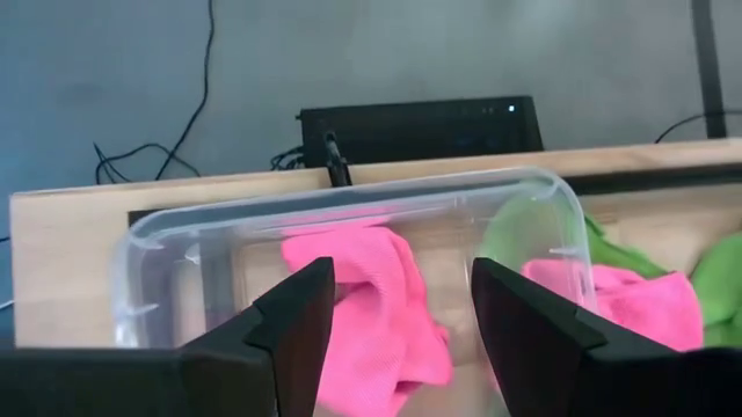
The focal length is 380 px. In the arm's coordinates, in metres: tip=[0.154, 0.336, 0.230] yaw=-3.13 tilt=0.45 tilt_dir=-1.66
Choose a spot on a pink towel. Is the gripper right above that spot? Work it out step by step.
Pink towel: pixel (371, 294)
Where the gripper would land: (376, 259)
Error right in the picture ≈ -0.004 m
Error up in the picture ≈ -0.027 m
Picture right, in the arm's axes = (cos(yaw), sin(yaw)) = (cos(-3.13), sin(-3.13)) = (-1.000, -0.012)
Picture up, in the arm's axes = (-sin(yaw), cos(yaw)) = (0.012, -1.000)
Move = error right × picture right + error up × picture up = -0.004 × (-1.000, -0.012) + (-0.027) × (0.012, -1.000) = (0.004, 0.027) m
Target = tip + move = (0.154, 0.336) + (0.004, 0.027) = (0.158, 0.363) m
Length of the move = √(0.004² + 0.027²) = 0.027 m
Lined up (within 0.02 m)? 0.027 ≥ 0.02, so no
